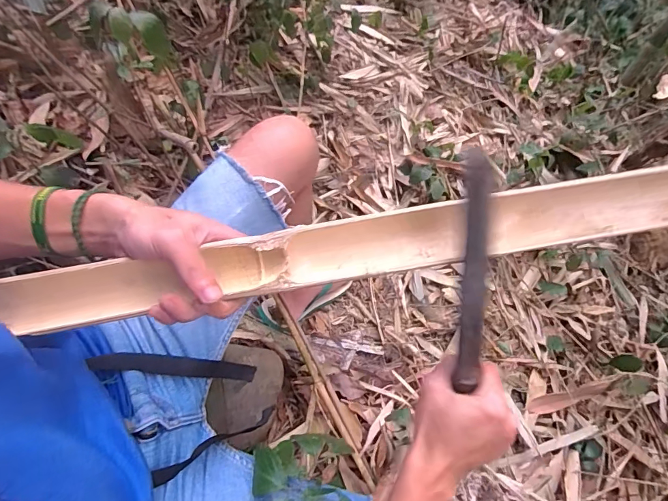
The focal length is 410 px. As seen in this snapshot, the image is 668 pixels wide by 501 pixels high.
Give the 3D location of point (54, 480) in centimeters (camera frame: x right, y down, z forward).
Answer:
(-19.4, 16.1, 29.5)

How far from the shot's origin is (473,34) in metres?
1.62

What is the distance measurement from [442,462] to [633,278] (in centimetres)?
146.6

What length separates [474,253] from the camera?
1.079ft

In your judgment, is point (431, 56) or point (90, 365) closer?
point (90, 365)

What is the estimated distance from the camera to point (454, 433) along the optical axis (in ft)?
1.19

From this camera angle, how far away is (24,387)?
0.32 meters

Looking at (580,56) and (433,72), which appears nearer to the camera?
(433,72)

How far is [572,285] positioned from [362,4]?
4.358 ft

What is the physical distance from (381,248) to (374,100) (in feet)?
3.76

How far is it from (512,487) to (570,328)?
48.6 centimetres

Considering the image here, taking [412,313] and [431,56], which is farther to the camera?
[431,56]

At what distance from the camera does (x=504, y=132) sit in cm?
140.9

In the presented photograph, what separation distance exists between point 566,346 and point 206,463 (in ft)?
3.30

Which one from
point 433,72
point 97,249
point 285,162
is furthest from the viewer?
point 433,72

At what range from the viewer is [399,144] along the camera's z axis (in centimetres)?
133.7

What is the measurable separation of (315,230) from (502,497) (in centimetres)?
88.3

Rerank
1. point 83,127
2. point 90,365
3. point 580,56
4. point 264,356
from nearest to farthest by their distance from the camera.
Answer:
point 90,365 → point 264,356 → point 83,127 → point 580,56

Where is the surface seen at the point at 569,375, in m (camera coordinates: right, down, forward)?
(0.610, 0.323, 1.026)

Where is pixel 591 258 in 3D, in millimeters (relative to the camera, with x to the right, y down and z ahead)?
(855, 26, 1311)

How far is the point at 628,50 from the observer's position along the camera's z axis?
195.2 centimetres

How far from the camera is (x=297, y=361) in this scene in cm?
91.6

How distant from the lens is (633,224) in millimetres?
340
